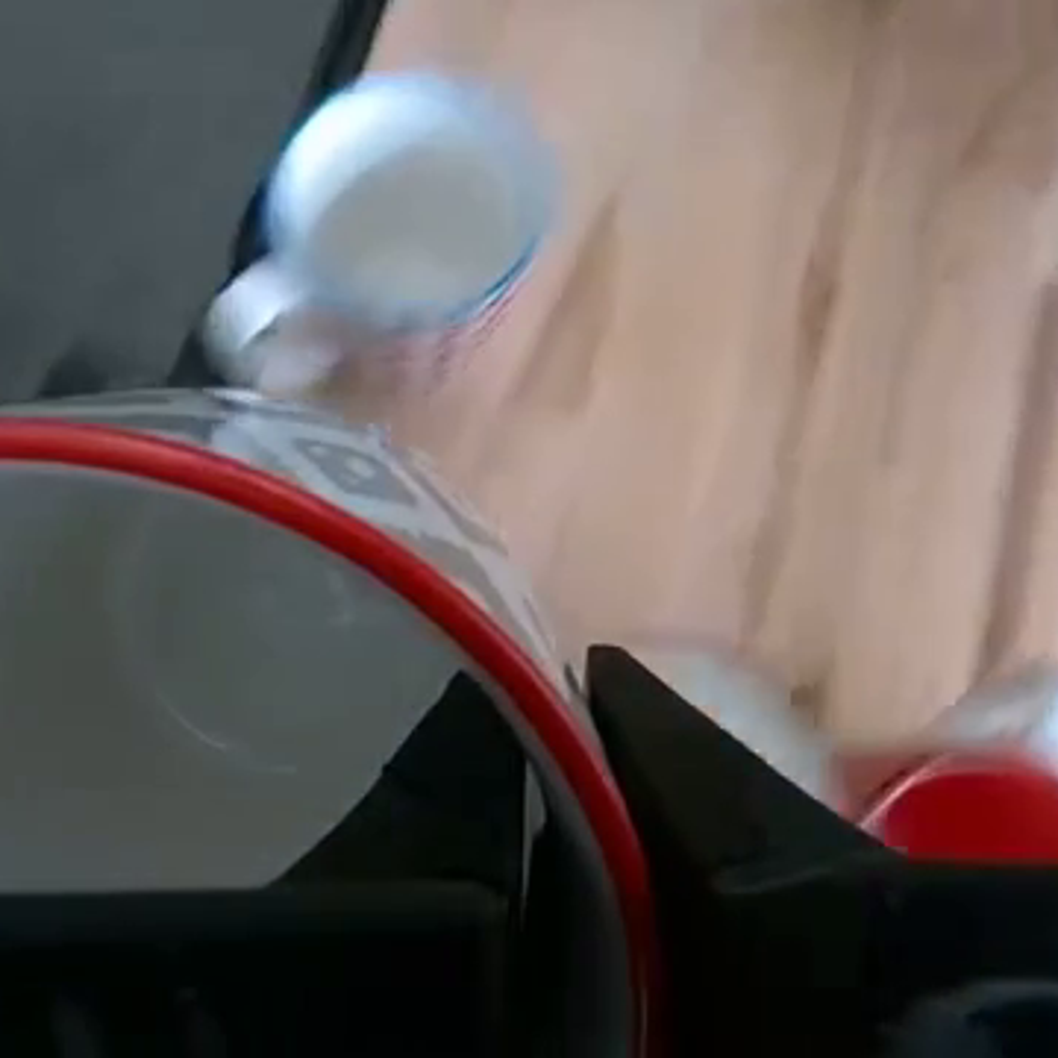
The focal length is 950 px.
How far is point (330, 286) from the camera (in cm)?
29.0
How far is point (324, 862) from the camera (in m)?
0.062
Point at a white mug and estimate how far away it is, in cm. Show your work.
Position in the image: (409, 204)
Endpoints: (269, 193), (501, 303)
Size in the image = √((501 - 269)² + (303 - 193)²) = 257 px
Real size ≈ 7.9 cm
Depth = focal length × real size / size in the image = 950 × 7.9 / 257 = 29.2 cm
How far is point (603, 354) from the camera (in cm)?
40.2
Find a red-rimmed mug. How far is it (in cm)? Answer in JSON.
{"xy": [30, 648], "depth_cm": 13.2}
